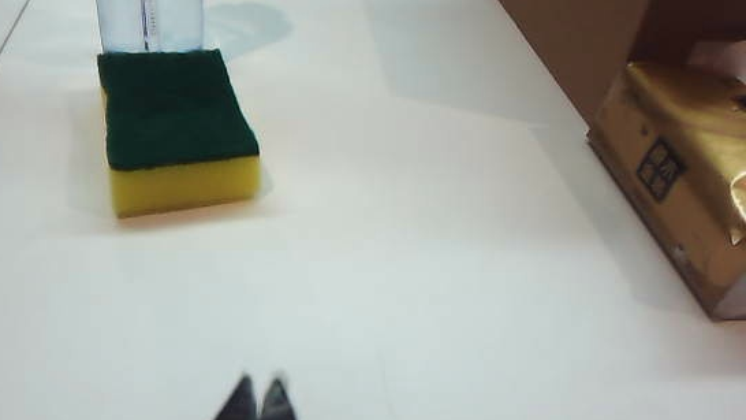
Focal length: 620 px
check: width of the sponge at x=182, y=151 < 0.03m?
No
